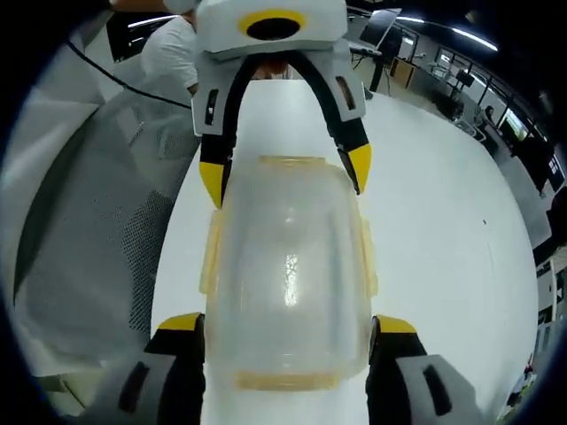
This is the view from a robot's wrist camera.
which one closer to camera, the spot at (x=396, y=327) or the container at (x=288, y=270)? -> The spot at (x=396, y=327).
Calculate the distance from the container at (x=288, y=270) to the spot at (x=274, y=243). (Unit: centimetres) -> Around 2.9cm.
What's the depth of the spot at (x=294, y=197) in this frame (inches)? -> Around 7.6in.
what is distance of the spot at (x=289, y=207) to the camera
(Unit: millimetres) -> Around 191mm.
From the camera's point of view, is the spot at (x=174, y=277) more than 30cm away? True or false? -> False.
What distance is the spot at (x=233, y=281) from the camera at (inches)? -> Around 6.2in.
